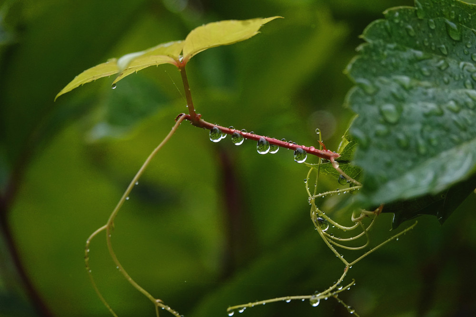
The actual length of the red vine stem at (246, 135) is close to 35 millimeters.
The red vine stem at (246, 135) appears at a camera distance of 142 millimeters.
